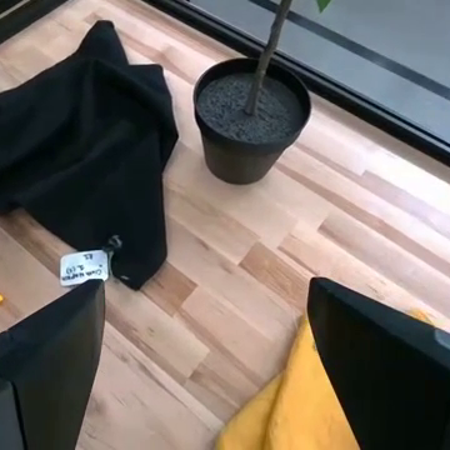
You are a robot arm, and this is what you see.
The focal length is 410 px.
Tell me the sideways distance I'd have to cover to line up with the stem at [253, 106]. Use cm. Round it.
I'd say 7cm to the right.

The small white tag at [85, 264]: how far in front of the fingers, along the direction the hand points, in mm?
292mm.

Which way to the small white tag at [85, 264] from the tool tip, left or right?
Hmm, left.

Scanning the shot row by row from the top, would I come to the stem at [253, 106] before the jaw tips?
Yes.

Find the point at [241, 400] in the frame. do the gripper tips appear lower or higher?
The gripper tips are higher in the frame.

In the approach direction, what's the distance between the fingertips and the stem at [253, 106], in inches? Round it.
The stem at [253, 106] is 13in ahead.

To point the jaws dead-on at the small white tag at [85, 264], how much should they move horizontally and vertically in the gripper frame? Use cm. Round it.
Go 10cm to the left and 13cm down.

